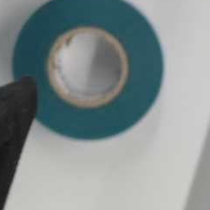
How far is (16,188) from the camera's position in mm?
284

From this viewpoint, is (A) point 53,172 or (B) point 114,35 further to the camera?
(A) point 53,172

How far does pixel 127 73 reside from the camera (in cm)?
24.3

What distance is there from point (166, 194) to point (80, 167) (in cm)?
4.5

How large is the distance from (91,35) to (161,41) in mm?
34

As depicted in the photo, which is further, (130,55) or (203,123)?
(203,123)

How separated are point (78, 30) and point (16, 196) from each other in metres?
0.10

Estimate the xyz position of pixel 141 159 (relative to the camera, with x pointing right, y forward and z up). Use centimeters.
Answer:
(1.8, 27.9, -2.7)

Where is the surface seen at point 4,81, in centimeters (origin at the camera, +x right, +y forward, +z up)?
(-5.0, 27.3, 1.2)

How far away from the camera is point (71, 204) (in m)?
0.28

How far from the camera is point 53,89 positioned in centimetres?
24.7

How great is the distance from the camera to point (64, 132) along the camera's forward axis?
0.828 feet

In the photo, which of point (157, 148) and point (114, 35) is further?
point (157, 148)

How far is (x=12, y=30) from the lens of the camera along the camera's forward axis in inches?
10.54

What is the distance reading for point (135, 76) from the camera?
0.24 m

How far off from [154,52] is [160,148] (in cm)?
5.7

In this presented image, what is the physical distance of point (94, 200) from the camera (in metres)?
0.28

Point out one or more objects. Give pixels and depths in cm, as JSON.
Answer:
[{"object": "teal tape", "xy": [87, 64], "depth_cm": 26.7}]
